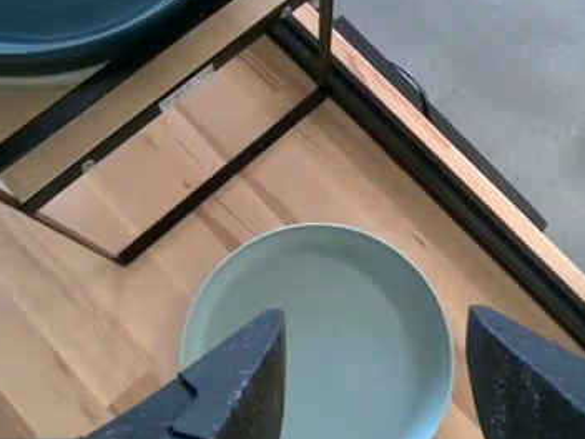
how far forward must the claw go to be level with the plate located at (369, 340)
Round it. 25 cm.
